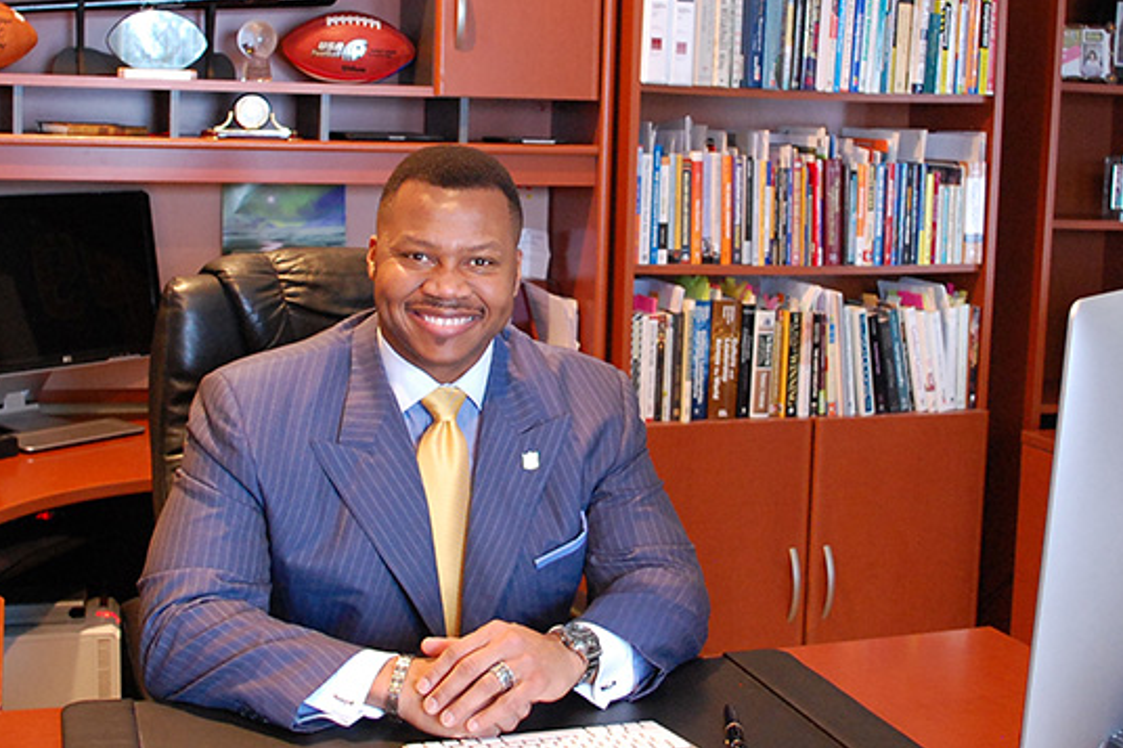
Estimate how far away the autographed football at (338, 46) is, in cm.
331.2
